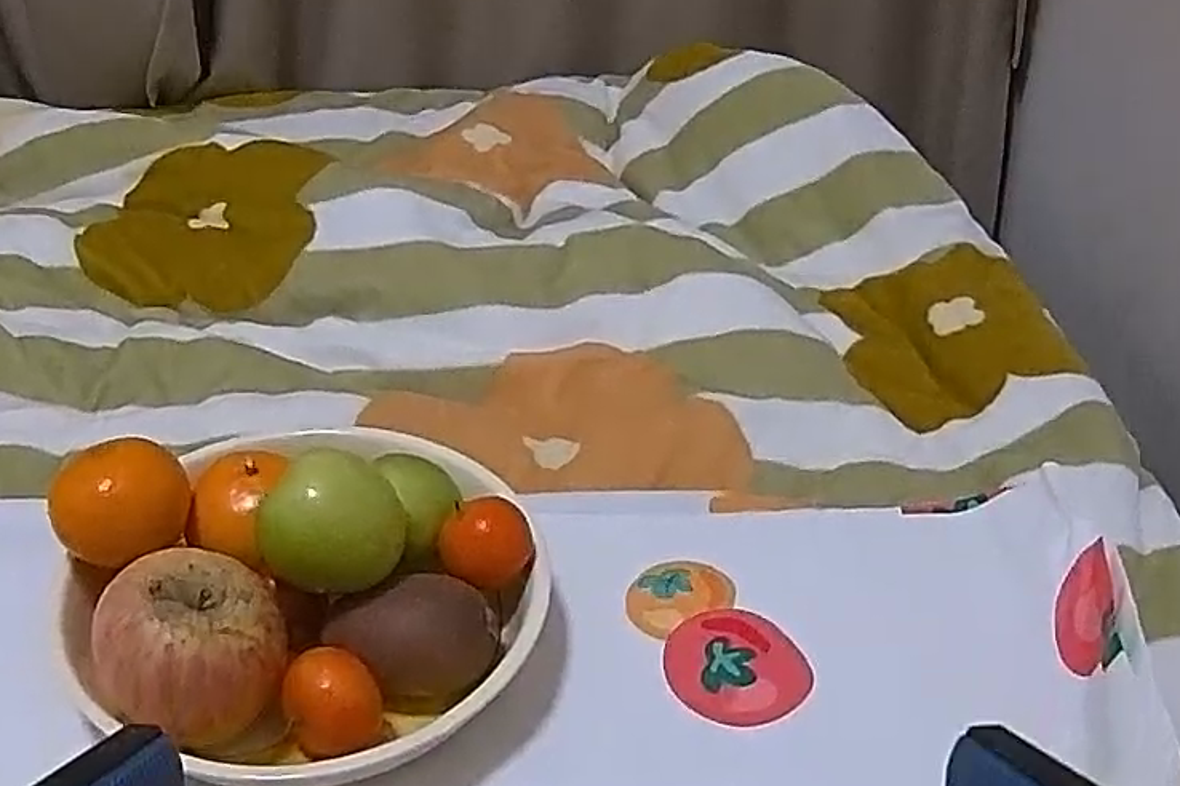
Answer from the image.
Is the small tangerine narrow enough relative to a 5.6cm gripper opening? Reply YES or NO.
YES
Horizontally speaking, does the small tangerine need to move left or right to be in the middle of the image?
right
